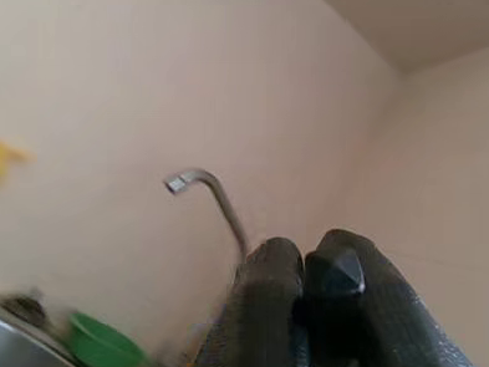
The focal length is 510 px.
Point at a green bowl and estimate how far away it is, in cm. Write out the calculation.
Pixel: (107, 351)
Edges: (71, 332), (139, 366)
Size in the image = √((139 − 71)² + (366 − 332)²) = 76 px
Real size ≈ 11.2 cm
Depth = focal length × real size ÷ size in the image = 510 × 11.2 ÷ 76 = 75.2 cm
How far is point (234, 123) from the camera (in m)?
0.920
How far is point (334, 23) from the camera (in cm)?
100.5
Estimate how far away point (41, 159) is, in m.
0.799
